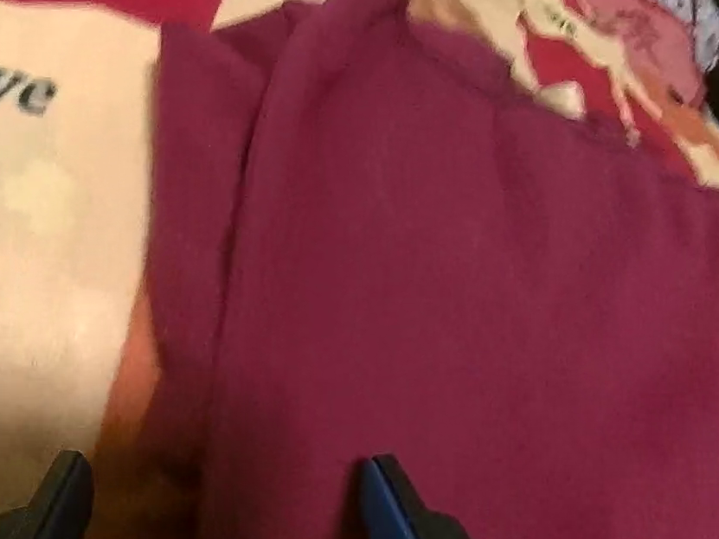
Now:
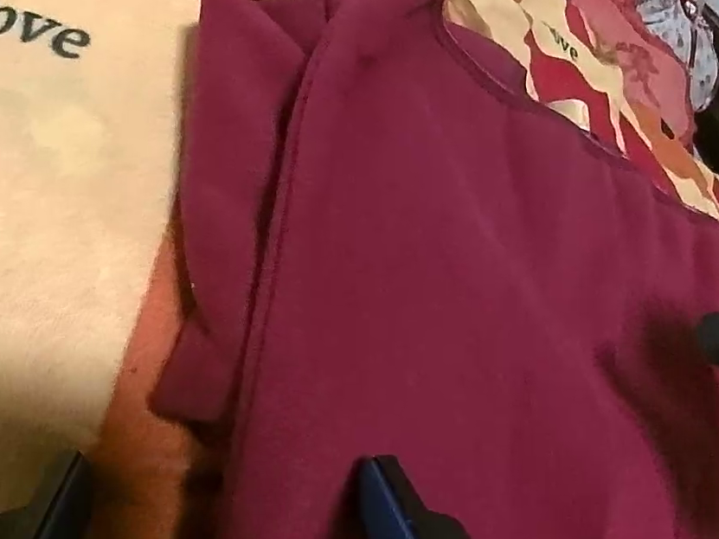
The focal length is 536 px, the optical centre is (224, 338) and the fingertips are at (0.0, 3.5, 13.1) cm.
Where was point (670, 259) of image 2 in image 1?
[677, 243]
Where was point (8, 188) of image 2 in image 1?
out of view
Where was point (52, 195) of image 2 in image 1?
[26, 257]
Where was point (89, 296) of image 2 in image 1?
[69, 353]
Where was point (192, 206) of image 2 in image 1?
[160, 254]
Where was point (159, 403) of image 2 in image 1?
[143, 449]
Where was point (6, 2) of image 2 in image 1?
out of view
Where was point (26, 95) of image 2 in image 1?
out of view
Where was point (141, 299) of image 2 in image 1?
[119, 351]
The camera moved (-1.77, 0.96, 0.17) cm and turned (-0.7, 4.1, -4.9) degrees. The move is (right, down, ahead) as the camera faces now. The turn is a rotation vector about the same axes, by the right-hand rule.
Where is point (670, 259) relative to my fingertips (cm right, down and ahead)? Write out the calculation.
Same point in image 1: (677, 243)
Lens distortion: too large to triangulate
Estimated depth ≈ 18.9 cm
Right of the camera ≈ 21.5 cm
Down from the camera ≈ -3.8 cm
Offset = (right, down, depth) - fingertips = (21.5, -3.8, 18.9) - (0.0, 3.5, 13.1) = (21.5, -7.3, 5.8) cm
Would closing now pinch that exact spot? no
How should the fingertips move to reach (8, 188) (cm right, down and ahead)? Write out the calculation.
Same point in image 1: out of view, so can't triangulate
Estimated depth ≈ 13.6 cm
Right of the camera ≈ -6.0 cm
Down from the camera ≈ -4.2 cm
Offset = (right, down, depth) - fingertips = (-6.0, -4.2, 13.6) - (0.0, 3.5, 13.1) = (-6.0, -7.7, 0.5) cm
Would closing now pinch that exact spot? no
